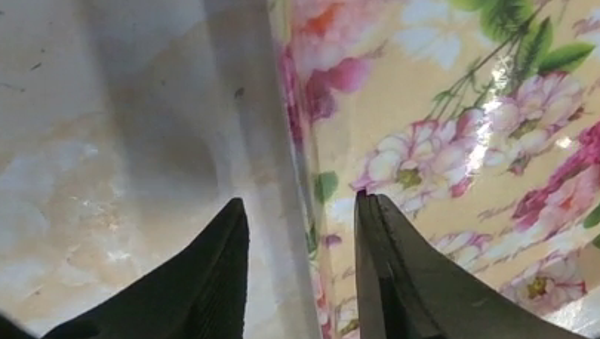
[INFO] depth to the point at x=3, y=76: 4.4 inches.
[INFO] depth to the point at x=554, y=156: 8.0 inches.
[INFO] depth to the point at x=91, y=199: 5.5 inches.
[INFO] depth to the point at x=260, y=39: 5.1 inches.
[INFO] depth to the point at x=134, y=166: 5.5 inches.
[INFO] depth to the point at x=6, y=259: 5.6 inches.
